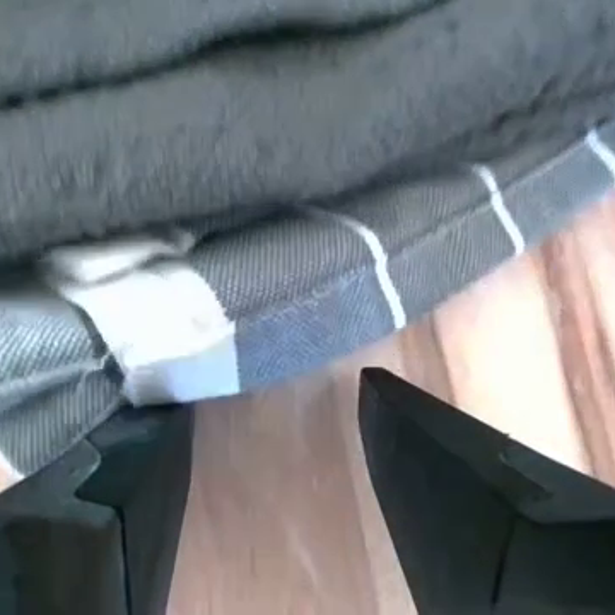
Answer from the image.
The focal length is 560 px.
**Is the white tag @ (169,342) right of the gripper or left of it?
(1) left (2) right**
(1) left

